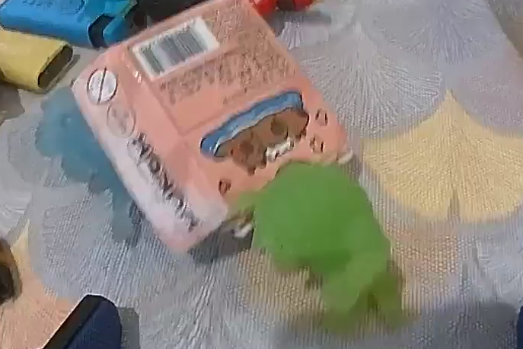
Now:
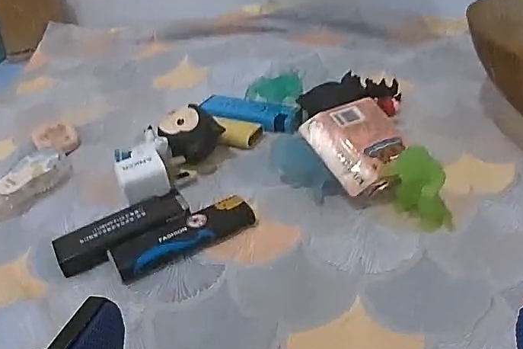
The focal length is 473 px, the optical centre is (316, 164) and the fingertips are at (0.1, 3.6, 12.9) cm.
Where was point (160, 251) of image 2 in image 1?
out of view
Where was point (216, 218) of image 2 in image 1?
out of view
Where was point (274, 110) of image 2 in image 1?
[95, 9]
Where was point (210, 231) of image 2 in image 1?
out of view
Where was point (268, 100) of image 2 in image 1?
out of view
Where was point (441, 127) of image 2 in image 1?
[403, 29]
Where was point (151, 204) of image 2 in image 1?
out of view
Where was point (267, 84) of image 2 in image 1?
out of view
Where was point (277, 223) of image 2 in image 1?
[51, 288]
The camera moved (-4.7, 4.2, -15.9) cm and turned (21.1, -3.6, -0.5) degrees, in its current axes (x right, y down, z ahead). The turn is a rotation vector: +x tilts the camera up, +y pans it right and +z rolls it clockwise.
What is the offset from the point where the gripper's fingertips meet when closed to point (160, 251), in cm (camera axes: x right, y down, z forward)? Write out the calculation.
Match in image 1: out of view, so can't triangulate
Depth by eye ≈ 22.7 cm
Right of the camera ≈ -7.9 cm
Down from the camera ≈ 4.4 cm
Offset = (right, down, depth) - fingertips = (-7.9, 4.4, 22.7) - (0.1, 3.6, 12.9) = (-8.0, 0.8, 9.8) cm
Is that point where the fingertips would close? no
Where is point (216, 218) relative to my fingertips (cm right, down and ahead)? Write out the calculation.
Match in image 1: out of view, so can't triangulate
Depth by eye ≈ 24.5 cm
Right of the camera = (x - centre x) * depth / focal length = (216 - 316) * 24.5 / 473 = -5.2 cm
Down from the camera = (y - centre y) * depth / focal length = (218 - 164) * 24.5 / 473 = 2.8 cm
Offset = (right, down, depth) - fingertips = (-5.2, 2.8, 24.5) - (0.1, 3.6, 12.9) = (-5.3, -0.8, 11.6) cm
Is that point where the fingertips would close? no
